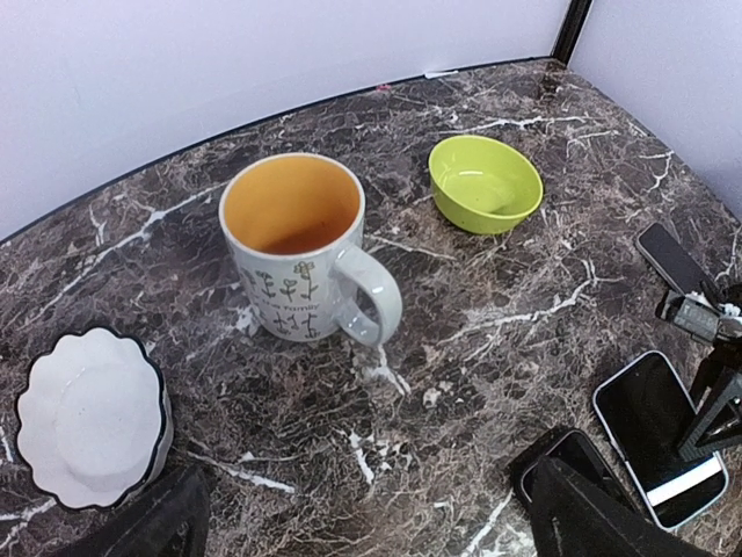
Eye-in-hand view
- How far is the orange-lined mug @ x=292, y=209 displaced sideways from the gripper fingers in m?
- 0.053 m left.
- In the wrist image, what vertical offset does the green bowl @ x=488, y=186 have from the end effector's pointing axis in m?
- 0.017 m up.
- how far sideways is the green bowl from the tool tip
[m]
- 0.128 m right.
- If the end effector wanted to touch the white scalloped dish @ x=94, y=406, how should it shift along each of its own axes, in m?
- 0.216 m left; 0.109 m down; 0.130 m forward.
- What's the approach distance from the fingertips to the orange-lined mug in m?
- 0.215 m.
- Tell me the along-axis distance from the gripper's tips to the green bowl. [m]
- 0.340 m.
